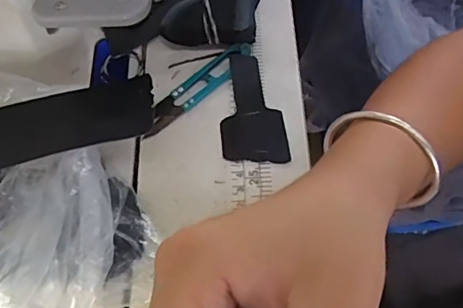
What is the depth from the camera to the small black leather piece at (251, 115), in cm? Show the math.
Opposite edges: (253, 56), (252, 162)
Physical size parallel to the image plane ≈ 7.6 cm
Apparent size = √((253 - 252)² + (162 - 56)²) = 106 px
Focal length ≈ 480 px
Distance from the camera = focal length · physical size / apparent size = 480 · 7.6 / 106 = 34.4 cm
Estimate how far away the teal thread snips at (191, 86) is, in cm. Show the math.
Opposite edges: (142, 137), (251, 51)
Physical size parallel to the image plane ≈ 10.1 cm
Apparent size = √((251 - 142)² + (137 - 51)²) = 139 px
Distance from the camera = focal length · physical size / apparent size = 480 · 10.1 / 139 = 34.9 cm
